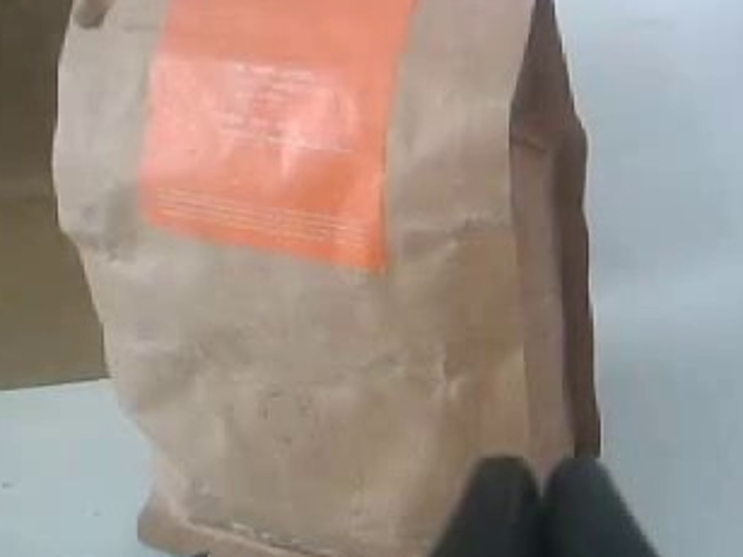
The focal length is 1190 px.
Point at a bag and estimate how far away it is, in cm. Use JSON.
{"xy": [322, 153], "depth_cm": 26.6}
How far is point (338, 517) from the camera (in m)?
0.317
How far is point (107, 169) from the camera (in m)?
0.297
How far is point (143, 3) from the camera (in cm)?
29.0
